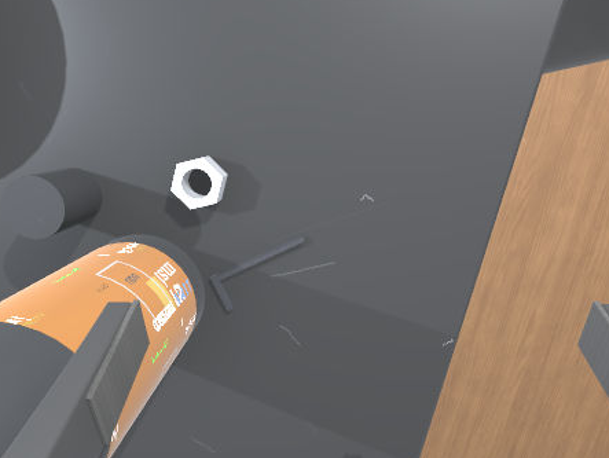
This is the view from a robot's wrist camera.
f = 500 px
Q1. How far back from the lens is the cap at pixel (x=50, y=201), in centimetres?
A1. 18.8 cm

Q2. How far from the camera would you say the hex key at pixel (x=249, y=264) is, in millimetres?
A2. 219 mm

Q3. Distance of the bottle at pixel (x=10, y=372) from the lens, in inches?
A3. 4.3 in

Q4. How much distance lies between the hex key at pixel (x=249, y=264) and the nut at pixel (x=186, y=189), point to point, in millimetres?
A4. 42 mm

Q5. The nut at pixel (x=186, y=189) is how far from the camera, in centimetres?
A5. 21.0 cm

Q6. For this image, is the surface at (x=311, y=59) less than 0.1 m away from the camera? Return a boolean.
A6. false

